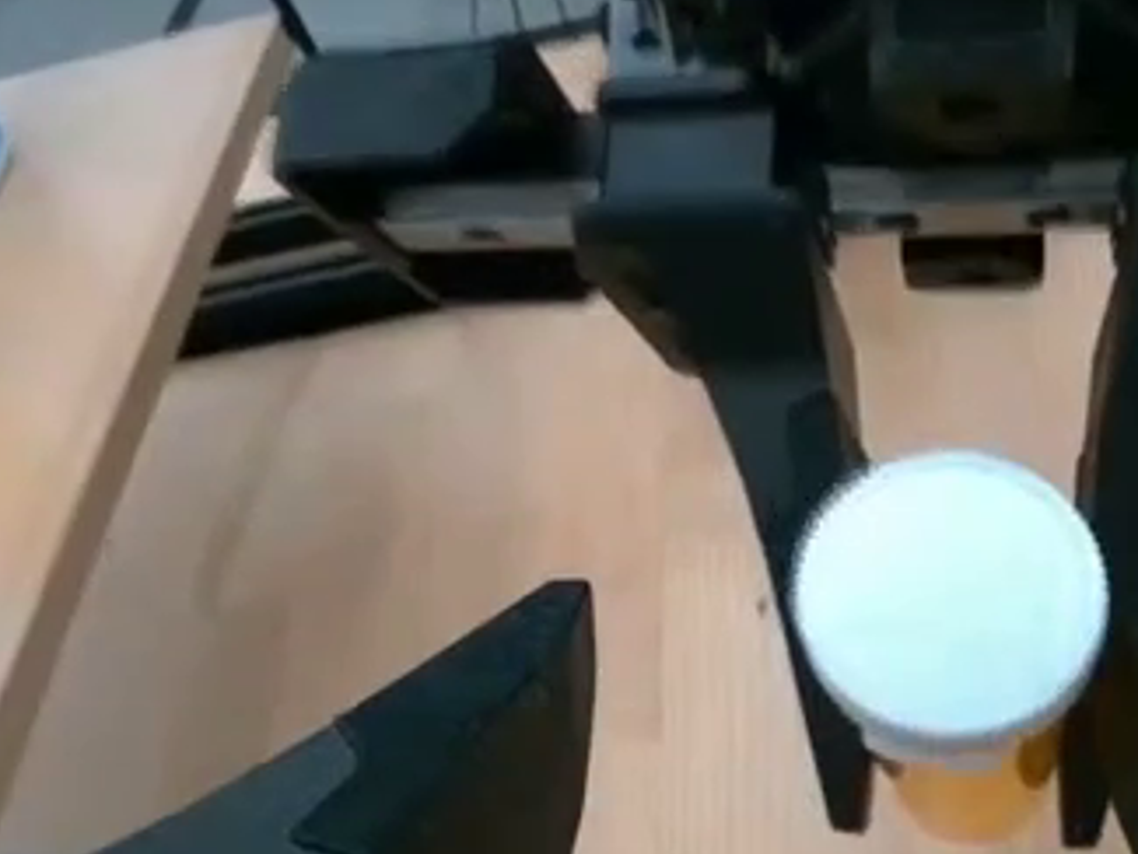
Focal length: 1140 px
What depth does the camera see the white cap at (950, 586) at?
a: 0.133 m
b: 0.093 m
b
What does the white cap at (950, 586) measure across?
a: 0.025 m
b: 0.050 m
a
